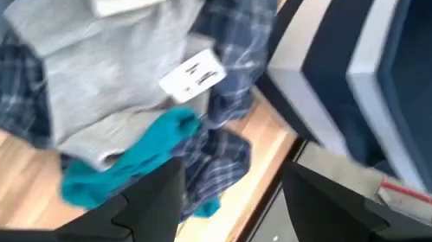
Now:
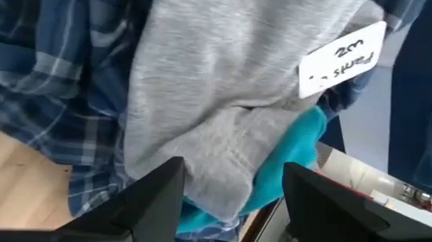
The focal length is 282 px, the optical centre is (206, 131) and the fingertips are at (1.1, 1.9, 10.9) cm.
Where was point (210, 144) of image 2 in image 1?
[103, 132]
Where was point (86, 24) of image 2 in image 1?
[26, 81]
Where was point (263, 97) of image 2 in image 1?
[144, 104]
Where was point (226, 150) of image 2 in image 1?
[116, 135]
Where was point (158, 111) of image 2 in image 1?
[66, 117]
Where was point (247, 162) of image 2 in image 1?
[125, 142]
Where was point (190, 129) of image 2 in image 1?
[90, 124]
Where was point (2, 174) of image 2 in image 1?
[31, 164]
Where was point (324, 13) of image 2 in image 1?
[154, 54]
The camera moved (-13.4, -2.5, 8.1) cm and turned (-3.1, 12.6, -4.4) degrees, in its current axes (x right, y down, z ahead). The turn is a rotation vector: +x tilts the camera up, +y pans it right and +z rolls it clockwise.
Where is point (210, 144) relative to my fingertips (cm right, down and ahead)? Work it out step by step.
Same point in image 1: (103, 132)
Lens distortion: small
Corrected for the turn = (103, 132) rotated by (3.1, -12.6, 4.4) degrees = (26, 104)
Shift in x = 26 - 210 = -184 px
Pixels from centre = 26 - 206 = -180 px
Depth = (focal length * move right - pixels from centre * move ahead) / shift = (282 * (-13.4) - (-180) * 8.1) / (-184) = (-3778.8 - (-1458)) / (-184) = -2320.8 / (-184) = 12.6 cm
Right of the camera = (x - centre x) * depth / focal length = (210 - 206) * 12.6 / 282 = 0.2 cm
Down from the camera = (y - centre y) * depth / focal length = (144 - 131) * 12.6 / 282 = 0.6 cm
Offset = (right, down, depth) - fingertips = (0.2, 0.6, 12.6) - (1.1, 1.9, 10.9) = (-0.9, -1.3, 1.7) cm
If I closed now, would that point be between the fingertips? no
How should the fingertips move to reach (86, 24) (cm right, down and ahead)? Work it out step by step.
Same point in image 1: (26, 81)
Lens distortion: small
Corrected for the turn = (26, 81) rotated by (3.1, -12.6, 4.4) degrees = (-75, 34)
Shift in x = -75 - 86 = -161 px
Pixels from centre = -75 - 206 = -281 px
Depth = (focal length * move right - pixels from centre * move ahead) / shift = (282 * (-13.4) - (-281) * 8.1) / (-161) = (-3778.8 - (-2276.1)) / (-161) = -1502.7 / (-161) = 9.3 cm
Right of the camera = (x - centre x) * depth / focal length = (86 - 206) * 9.3 / 282 = -4.0 cm
Down from the camera = (y - centre y) * depth / focal length = (24 - 131) * 9.3 / 282 = -3.5 cm
Offset = (right, down, depth) - fingertips = (-4.0, -3.5, 9.3) - (1.1, 1.9, 10.9) = (-5.1, -5.4, -1.6) cm
If I closed now, would that point be between the fingertips? no
